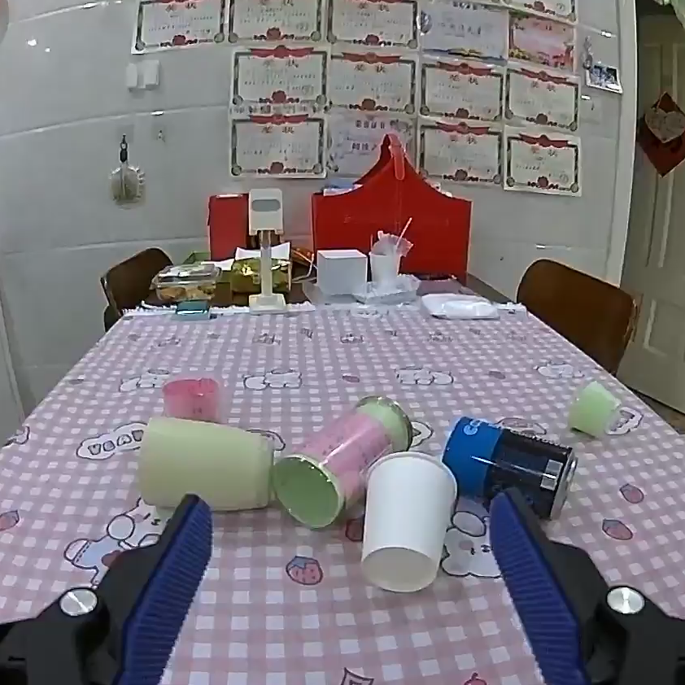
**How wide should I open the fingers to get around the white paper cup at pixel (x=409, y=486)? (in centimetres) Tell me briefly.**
About 5.9 cm, judging by the image.

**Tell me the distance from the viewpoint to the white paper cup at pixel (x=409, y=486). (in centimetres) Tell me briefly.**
Approximately 35.9 cm.

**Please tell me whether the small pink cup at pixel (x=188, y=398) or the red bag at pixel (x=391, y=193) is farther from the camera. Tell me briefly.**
The red bag, it's more distant.

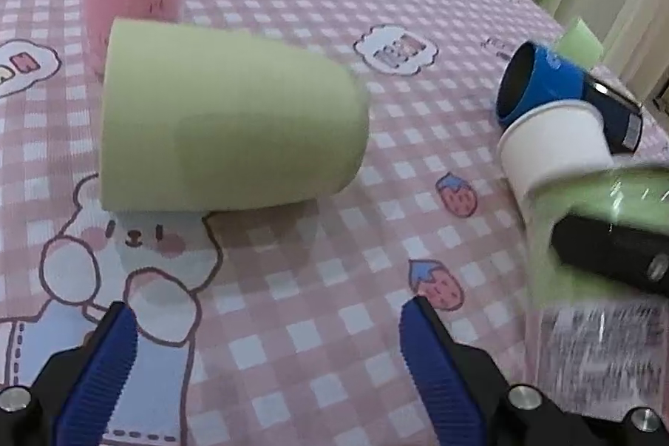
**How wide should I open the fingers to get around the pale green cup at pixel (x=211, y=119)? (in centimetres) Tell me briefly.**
About 7.0 cm, judging by the image.

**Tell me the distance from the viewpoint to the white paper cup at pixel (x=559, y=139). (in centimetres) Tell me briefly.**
Approximately 20.4 cm.

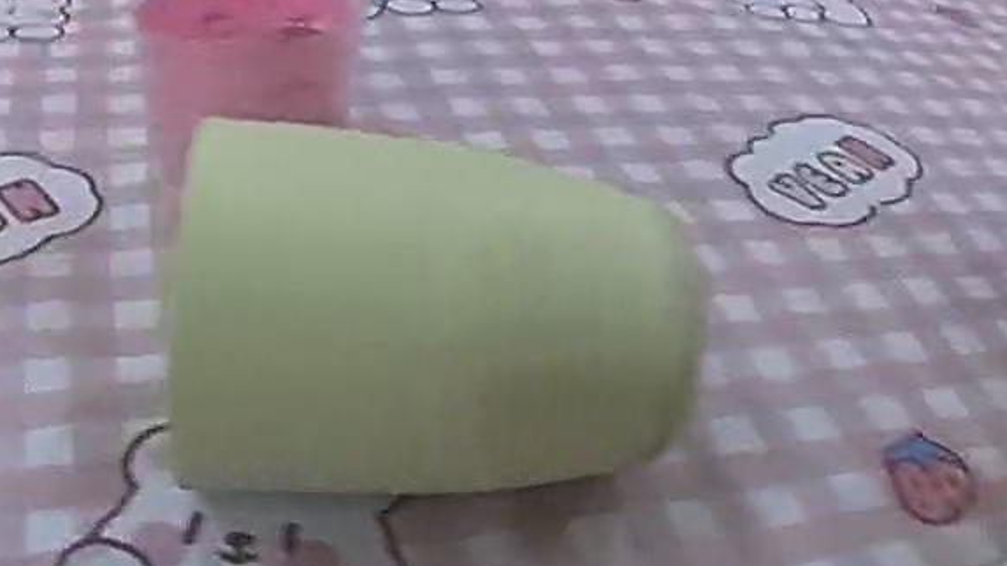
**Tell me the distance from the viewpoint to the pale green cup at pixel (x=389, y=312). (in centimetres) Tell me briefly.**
Approximately 19.5 cm.

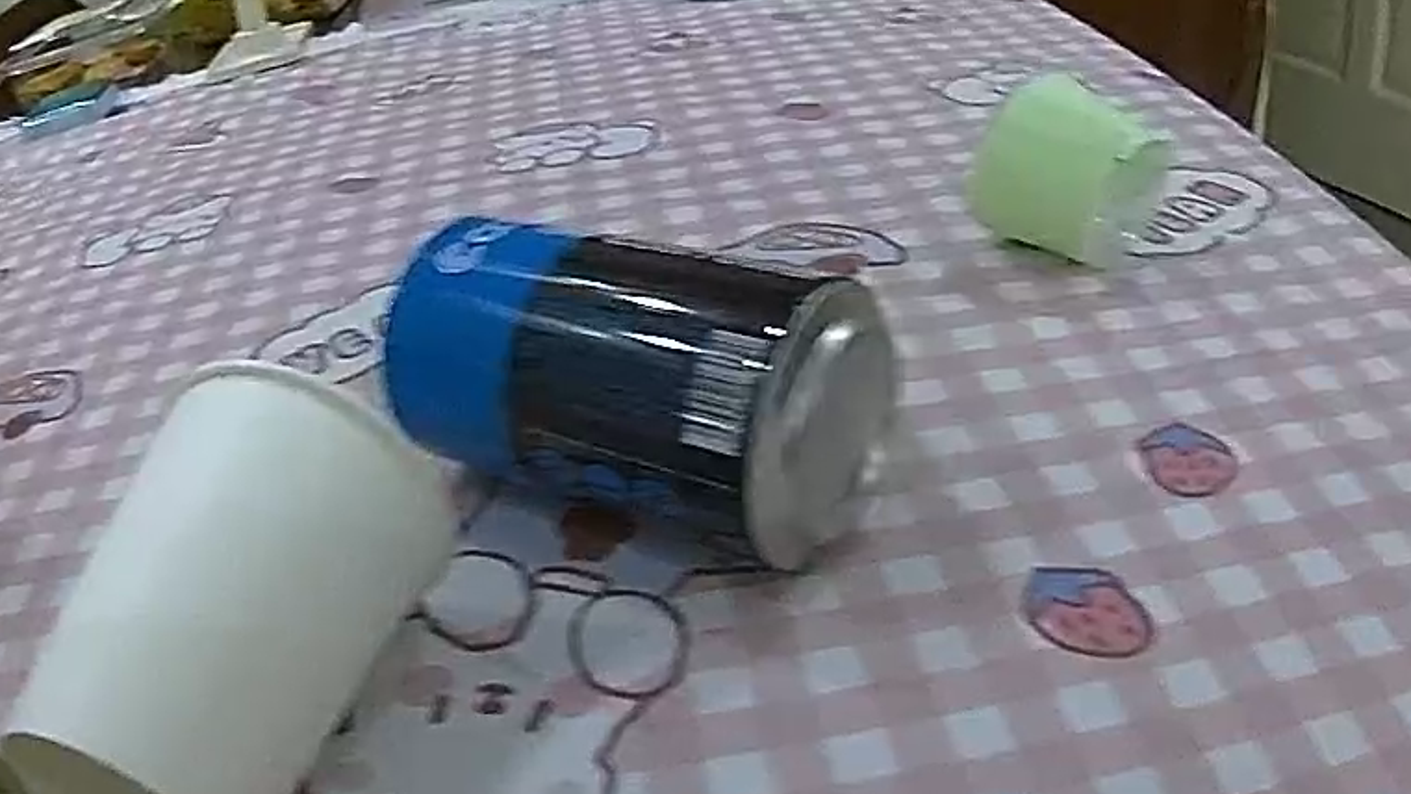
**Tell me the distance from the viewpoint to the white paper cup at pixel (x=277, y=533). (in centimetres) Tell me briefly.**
Approximately 20.5 cm.

